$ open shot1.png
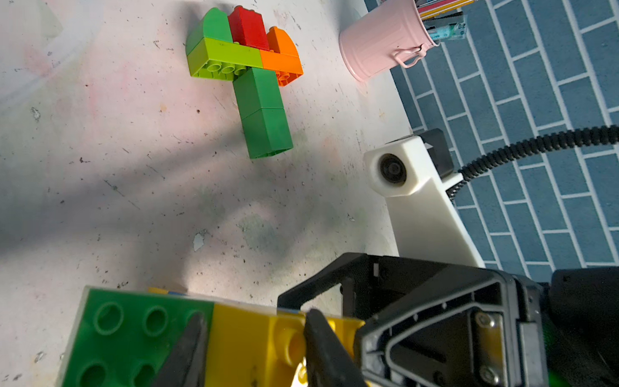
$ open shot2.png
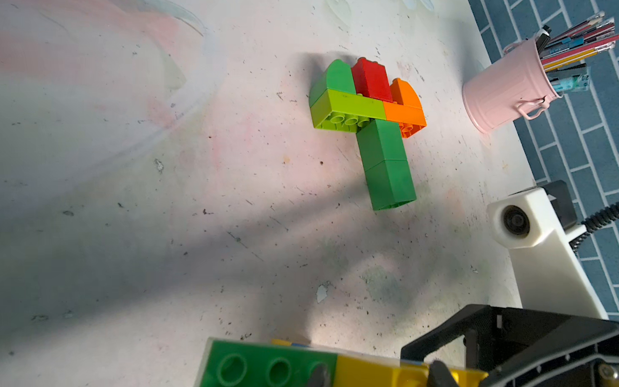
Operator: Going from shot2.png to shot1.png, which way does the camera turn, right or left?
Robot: right
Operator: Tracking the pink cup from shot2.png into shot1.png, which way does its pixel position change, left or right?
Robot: left
